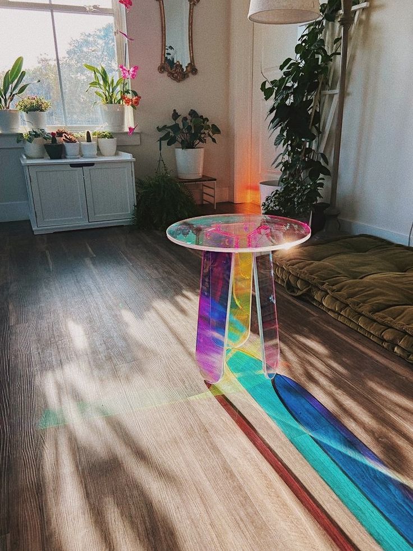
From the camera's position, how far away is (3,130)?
3.58m

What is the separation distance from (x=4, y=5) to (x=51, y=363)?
11.5ft

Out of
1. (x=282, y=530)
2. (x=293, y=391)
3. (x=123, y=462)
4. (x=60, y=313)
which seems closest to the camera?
(x=282, y=530)

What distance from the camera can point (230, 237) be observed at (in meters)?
1.41

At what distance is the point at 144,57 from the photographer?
393 centimetres

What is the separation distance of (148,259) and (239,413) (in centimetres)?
170

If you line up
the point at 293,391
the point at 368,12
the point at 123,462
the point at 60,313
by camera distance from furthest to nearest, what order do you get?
the point at 368,12 > the point at 60,313 > the point at 293,391 > the point at 123,462

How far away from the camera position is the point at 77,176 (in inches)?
133

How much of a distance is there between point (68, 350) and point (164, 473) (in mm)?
805

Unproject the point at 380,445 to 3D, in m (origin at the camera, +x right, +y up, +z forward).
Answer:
(0.51, -0.50, 1.18)

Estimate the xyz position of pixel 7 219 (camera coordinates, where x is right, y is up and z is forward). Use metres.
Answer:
(-1.93, 0.54, 3.89)

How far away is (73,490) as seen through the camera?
106cm

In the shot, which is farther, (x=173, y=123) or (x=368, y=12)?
(x=173, y=123)

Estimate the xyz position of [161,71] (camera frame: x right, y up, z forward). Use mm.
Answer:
(-453, 2048, 4039)

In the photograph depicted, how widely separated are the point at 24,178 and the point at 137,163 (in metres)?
1.11

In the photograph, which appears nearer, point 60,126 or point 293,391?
point 293,391

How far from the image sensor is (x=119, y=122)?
3.96 meters

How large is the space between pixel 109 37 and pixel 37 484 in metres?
4.04

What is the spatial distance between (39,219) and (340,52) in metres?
2.69

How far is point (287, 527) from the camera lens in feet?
3.13

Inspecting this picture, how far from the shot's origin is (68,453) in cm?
118

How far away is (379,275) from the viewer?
6.67 ft

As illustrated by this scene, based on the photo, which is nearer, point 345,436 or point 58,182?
point 345,436
